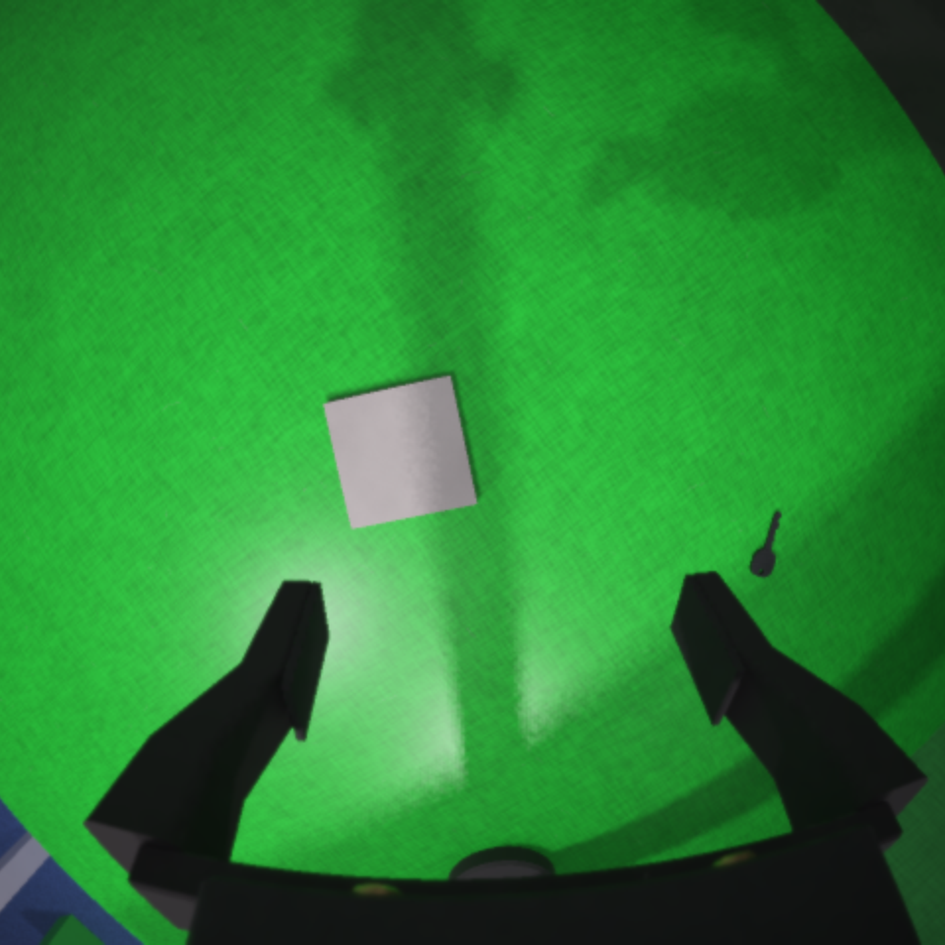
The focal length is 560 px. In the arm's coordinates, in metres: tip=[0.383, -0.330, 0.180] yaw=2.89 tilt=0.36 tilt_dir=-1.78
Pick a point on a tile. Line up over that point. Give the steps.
Tile: at (400, 453)
Where the gripper would land: (470, 470)
Error right in the picture: about -0.042 m
Error up in the picture: about 0.011 m
Picture right, in the arm's axes = (cos(yaw), sin(yaw)) = (cos(2.89), sin(2.89)) = (-0.969, 0.249)
Picture up, in the arm's axes = (-sin(yaw), cos(yaw)) = (-0.249, -0.969)
Move = error right * picture right + error up * picture up = -0.042 * (-0.969, 0.249) + 0.011 * (-0.249, -0.969) = (0.038, -0.021) m
Goal = tip + move = (0.383, -0.330) + (0.038, -0.021) = (0.421, -0.351) m
Length of the move = sqrt(0.038^2 + (-0.021)^2) = 0.043 m
Already lined up (within 0.02 m)? 0.043 >= 0.02, so no
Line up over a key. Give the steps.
Key: at (766, 554)
Where the gripper would land: (470, 470)
Error right in the picture: about 0.203 m
Error up in the picture: about -0.059 m
Picture right, in the arm's axes = (cos(yaw), sin(yaw)) = (cos(2.89), sin(2.89)) = (-0.969, 0.249)
Picture up, in the arm's axes = (-sin(yaw), cos(yaw)) = (-0.249, -0.969)
Move = error right * picture right + error up * picture up = 0.203 * (-0.969, 0.249) + (-0.059) * (-0.249, -0.969) = (-0.182, 0.108) m
Goal = tip + move = (0.383, -0.330) + (-0.182, 0.108) = (0.201, -0.222) m
Length of the move = sqrt((-0.182)^2 + 0.108^2) = 0.212 m
Already lined up (within 0.02 m)? 0.212 >= 0.02, so no
